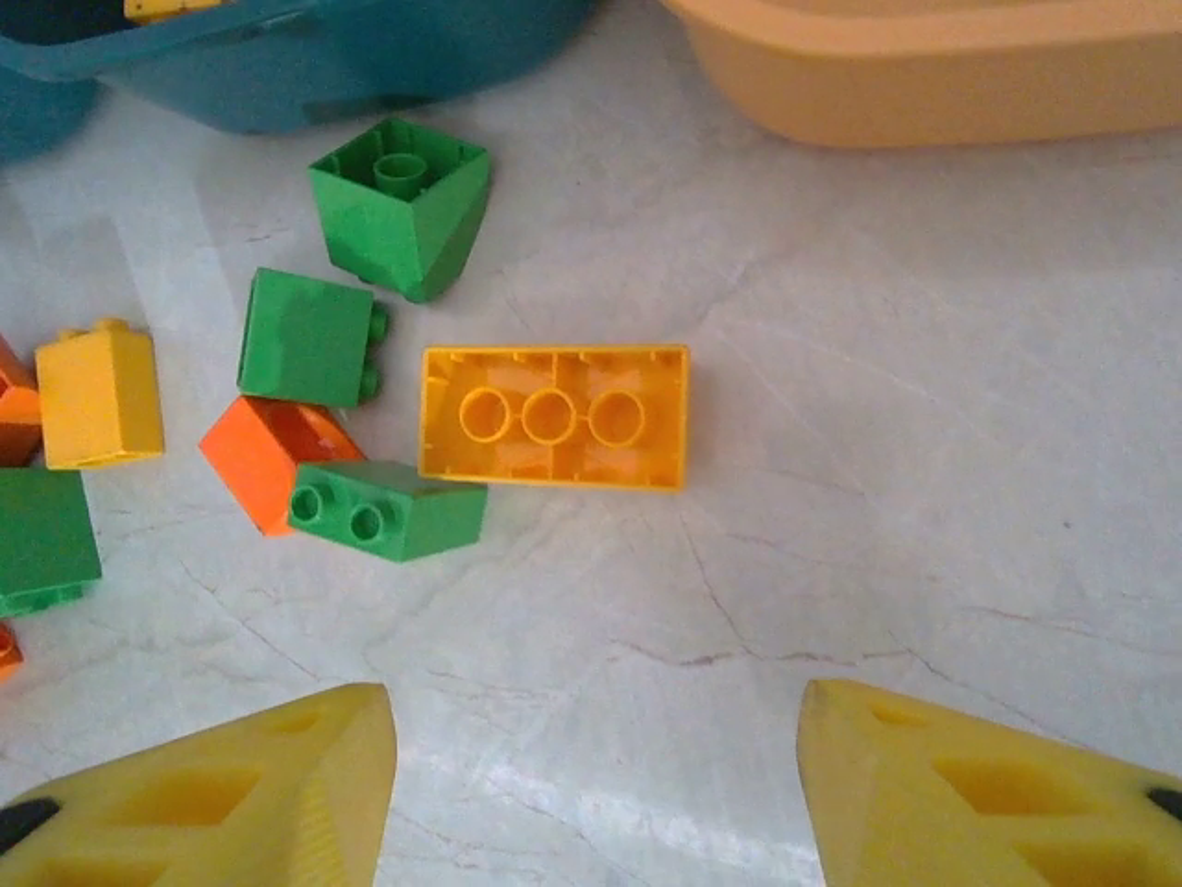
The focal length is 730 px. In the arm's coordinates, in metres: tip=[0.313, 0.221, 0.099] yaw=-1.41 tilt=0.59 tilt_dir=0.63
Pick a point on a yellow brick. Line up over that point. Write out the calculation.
Yellow brick: pixel (100, 401)
Where the gripper would land: (694, 610)
Offset right in the picture: about -0.173 m
Offset up in the picture: about 0.056 m
Picture right, in the arm's axes = (cos(yaw), sin(yaw)) = (cos(-1.41), sin(-1.41)) = (0.160, -0.987)
Picture up, in the arm's axes = (-sin(yaw), cos(yaw)) = (0.987, 0.160)
Move = offset right * picture right + offset up * picture up = -0.173 * (0.160, -0.987) + 0.056 * (0.987, 0.160) = (0.028, 0.180) m
Goal = tip + move = (0.313, 0.221) + (0.028, 0.180) = (0.341, 0.401) m
Distance to move = sqrt(0.028^2 + 0.180^2) = 0.182 m
Lined up already (within 0.02 m)? 0.182 >= 0.02, so no
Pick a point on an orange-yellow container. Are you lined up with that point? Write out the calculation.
Orange-yellow container: pixel (826, 72)
Where the gripper would land: (694, 610)
Offset right in the picture: about 0.032 m
Offset up in the picture: about 0.095 m
Picture right, in the arm's axes = (cos(yaw), sin(yaw)) = (cos(-1.41), sin(-1.41)) = (0.160, -0.987)
Picture up, in the arm's axes = (-sin(yaw), cos(yaw)) = (0.987, 0.160)
Move = offset right * picture right + offset up * picture up = 0.032 * (0.160, -0.987) + 0.095 * (0.987, 0.160) = (0.099, -0.016) m
Goal = tip + move = (0.313, 0.221) + (0.099, -0.016) = (0.412, 0.205) m
Distance to move = sqrt(0.099^2 + (-0.016)^2) = 0.100 m
Lined up (within 0.02 m)? 0.100 >= 0.02, so no
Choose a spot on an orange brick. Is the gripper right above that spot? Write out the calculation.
Orange brick: pixel (261, 442)
Where the gripper would land: (694, 610)
Offset right in the picture: about -0.100 m
Offset up in the picture: about 0.041 m
Picture right, in the arm's axes = (cos(yaw), sin(yaw)) = (cos(-1.41), sin(-1.41)) = (0.160, -0.987)
Picture up, in the arm's axes = (-sin(yaw), cos(yaw)) = (0.987, 0.160)
Move = offset right * picture right + offset up * picture up = -0.100 * (0.160, -0.987) + 0.041 * (0.987, 0.160) = (0.024, 0.105) m
Goal = tip + move = (0.313, 0.221) + (0.024, 0.105) = (0.337, 0.326) m
Distance to move = sqrt(0.024^2 + 0.105^2) = 0.108 m
Lined up (within 0.02 m)? 0.108 >= 0.02, so no
